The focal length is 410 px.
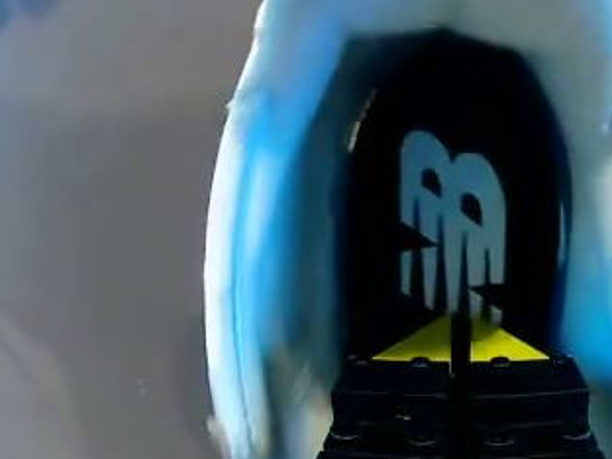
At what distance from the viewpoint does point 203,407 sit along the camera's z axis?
170mm

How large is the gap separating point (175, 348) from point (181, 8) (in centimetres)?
14.3

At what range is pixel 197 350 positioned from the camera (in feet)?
0.55

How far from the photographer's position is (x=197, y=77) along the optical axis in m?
0.16

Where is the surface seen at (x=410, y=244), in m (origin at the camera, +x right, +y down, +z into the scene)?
(0.029, 0.004, 0.111)

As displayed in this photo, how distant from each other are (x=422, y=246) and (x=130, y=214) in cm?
12.7

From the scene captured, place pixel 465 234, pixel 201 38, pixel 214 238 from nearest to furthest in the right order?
pixel 214 238 < pixel 465 234 < pixel 201 38

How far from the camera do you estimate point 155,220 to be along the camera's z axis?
16.8cm

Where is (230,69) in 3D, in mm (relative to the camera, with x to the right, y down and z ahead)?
(-34, -61, 158)

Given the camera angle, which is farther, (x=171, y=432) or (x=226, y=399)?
(x=171, y=432)

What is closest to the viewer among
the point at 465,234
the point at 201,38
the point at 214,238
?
the point at 214,238

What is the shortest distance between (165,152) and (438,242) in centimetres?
11.7

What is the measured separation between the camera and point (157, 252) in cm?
16.9

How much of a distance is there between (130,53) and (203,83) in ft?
0.15

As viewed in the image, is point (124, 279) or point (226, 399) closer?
point (226, 399)

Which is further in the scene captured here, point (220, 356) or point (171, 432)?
point (171, 432)

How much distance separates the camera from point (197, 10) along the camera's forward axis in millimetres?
161

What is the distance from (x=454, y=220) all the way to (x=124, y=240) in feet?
0.46

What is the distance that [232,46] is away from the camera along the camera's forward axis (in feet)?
0.52

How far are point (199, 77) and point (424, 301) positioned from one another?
123 millimetres

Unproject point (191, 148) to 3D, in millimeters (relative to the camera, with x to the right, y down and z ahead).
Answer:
(-48, -30, 163)

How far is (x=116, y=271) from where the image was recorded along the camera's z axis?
175mm

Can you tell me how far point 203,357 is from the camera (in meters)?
0.17
